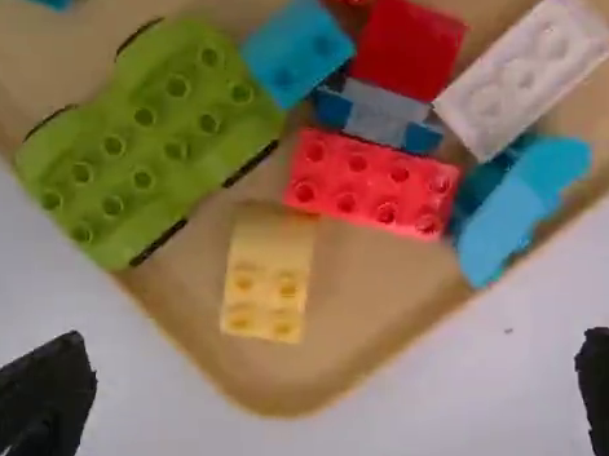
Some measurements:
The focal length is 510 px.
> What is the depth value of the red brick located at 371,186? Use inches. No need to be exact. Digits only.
8
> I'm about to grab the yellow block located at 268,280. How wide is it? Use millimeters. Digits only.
32
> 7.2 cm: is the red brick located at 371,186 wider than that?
Nope.
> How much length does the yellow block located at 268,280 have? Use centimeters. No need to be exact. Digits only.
5
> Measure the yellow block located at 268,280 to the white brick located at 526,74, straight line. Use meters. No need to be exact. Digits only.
0.12
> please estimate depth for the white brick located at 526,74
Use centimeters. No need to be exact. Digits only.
19
